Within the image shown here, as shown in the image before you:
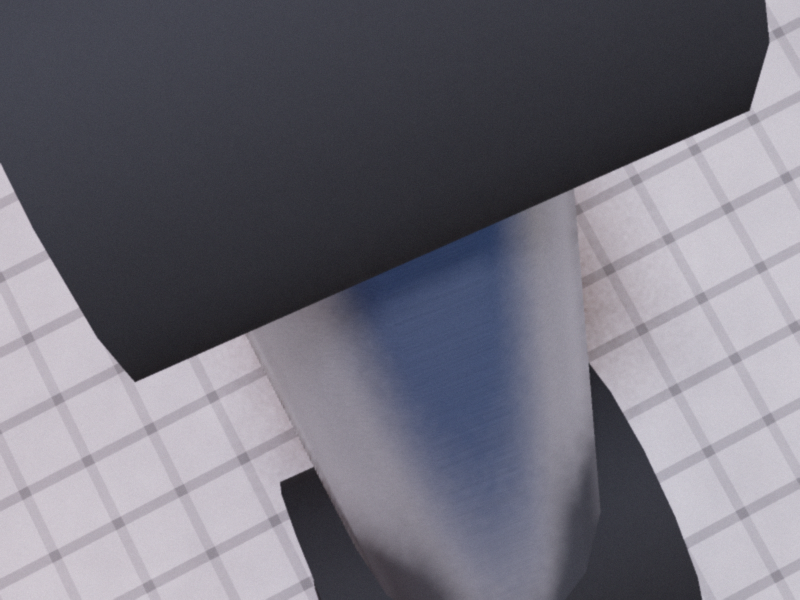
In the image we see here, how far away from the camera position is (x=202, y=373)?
0.587m

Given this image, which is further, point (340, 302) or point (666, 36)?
point (340, 302)

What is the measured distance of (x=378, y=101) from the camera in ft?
0.601

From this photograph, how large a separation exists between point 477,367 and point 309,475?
0.180 metres

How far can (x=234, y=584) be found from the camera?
575 millimetres

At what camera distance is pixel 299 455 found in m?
0.583

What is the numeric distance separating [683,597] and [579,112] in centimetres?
25.0

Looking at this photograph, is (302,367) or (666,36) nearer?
(666,36)

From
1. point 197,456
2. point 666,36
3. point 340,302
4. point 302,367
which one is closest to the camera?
point 666,36

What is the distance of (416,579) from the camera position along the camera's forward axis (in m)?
0.364

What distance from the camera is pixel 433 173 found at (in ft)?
0.634

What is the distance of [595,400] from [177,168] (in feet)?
0.835

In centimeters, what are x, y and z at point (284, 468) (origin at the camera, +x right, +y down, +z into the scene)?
(-4.4, 6.4, 58.2)

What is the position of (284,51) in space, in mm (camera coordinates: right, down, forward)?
(-13, -29, 178)

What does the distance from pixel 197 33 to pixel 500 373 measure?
113 mm

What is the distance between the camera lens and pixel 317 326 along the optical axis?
24.7cm

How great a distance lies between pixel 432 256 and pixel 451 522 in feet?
0.360

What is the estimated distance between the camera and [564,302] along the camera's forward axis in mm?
280

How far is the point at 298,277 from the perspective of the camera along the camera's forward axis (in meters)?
0.202

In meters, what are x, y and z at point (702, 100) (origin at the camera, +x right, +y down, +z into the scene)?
(0.041, -0.027, 0.206)

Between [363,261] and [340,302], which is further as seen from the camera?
[340,302]

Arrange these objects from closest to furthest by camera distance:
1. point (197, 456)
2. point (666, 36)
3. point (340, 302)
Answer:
1. point (666, 36)
2. point (340, 302)
3. point (197, 456)

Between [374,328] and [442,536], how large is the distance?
101mm
